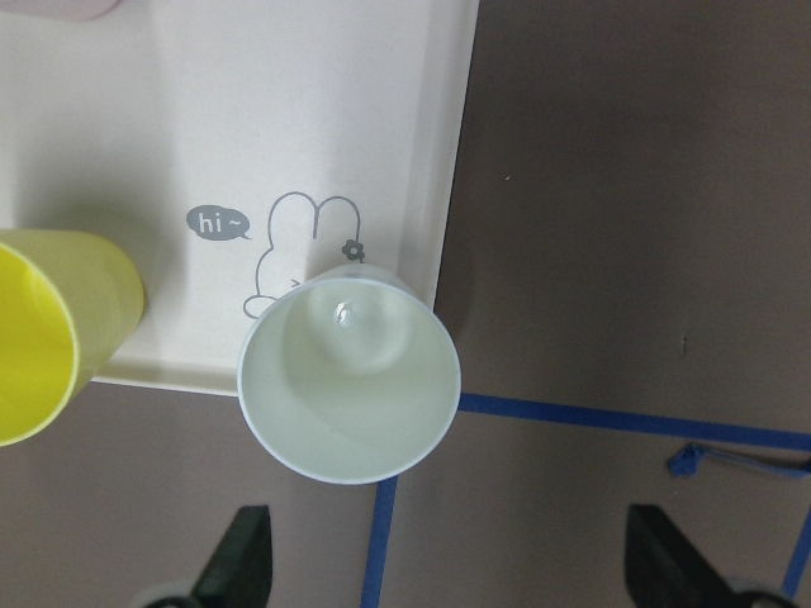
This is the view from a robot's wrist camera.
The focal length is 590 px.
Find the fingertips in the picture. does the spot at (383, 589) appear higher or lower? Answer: Lower
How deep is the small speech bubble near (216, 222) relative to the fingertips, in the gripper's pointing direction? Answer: Roughly 12.0 cm
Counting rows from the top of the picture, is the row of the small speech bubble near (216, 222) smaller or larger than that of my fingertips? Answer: Smaller
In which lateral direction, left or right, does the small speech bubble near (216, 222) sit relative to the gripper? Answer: Left
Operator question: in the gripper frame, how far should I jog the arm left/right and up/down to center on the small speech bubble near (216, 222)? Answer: 10.2 cm left, 8.3 cm up
